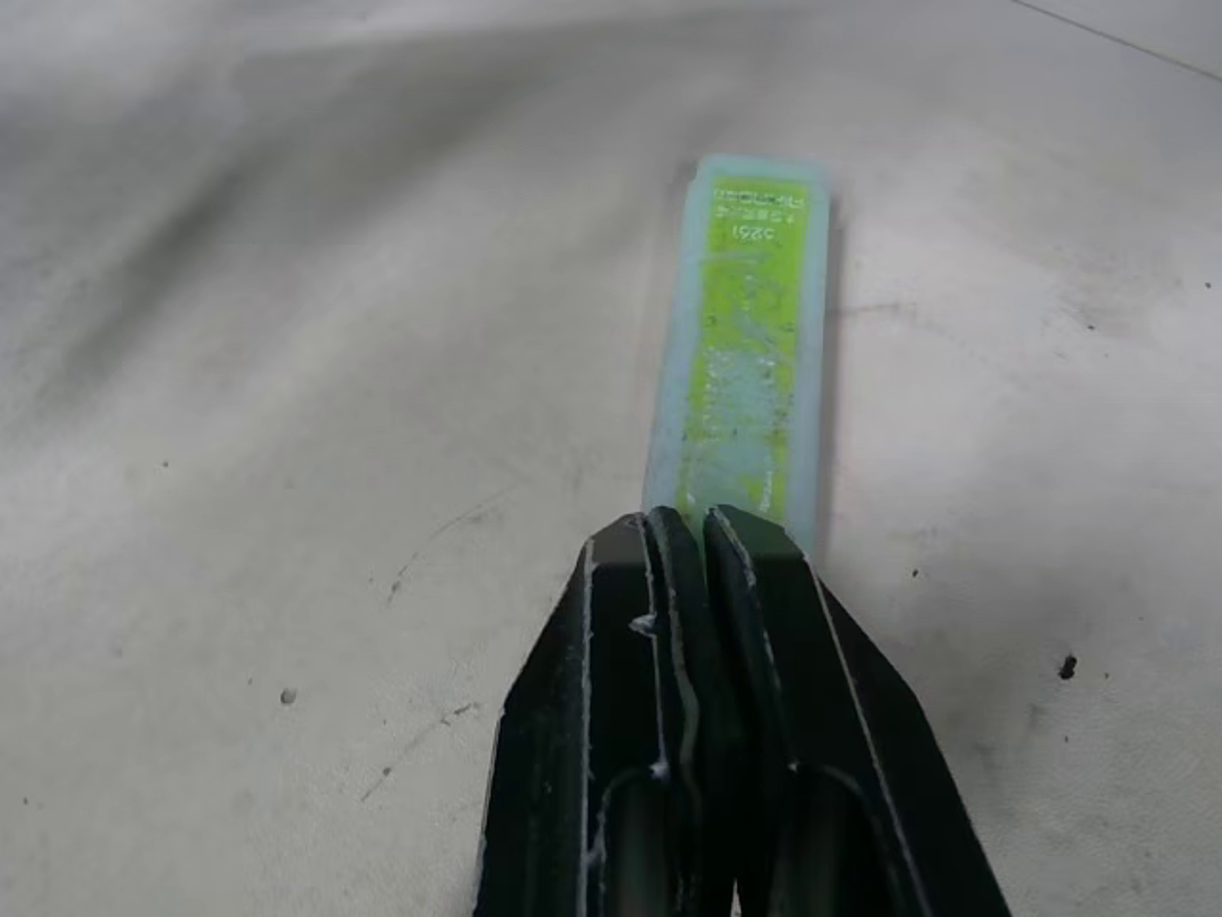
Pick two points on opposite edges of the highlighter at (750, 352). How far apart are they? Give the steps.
Actual span ~ 2.4 cm
Edge pixels: (667, 343), (823, 360)
Span in pixels = sqrt((823 - 667)**2 + (360 - 343)**2) = 157 px
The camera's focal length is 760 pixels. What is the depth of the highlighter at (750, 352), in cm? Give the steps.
Depth = focal length * actual span / span in pixels = 760 * 2.4 / 157 = 11.6 cm
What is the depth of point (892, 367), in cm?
12.1
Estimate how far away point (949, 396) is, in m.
0.12
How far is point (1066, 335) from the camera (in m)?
0.12
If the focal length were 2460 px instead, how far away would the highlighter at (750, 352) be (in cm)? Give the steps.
Depth = focal length * actual span / span in pixels = 2460 * 2.4 / 157 = 37.6 cm
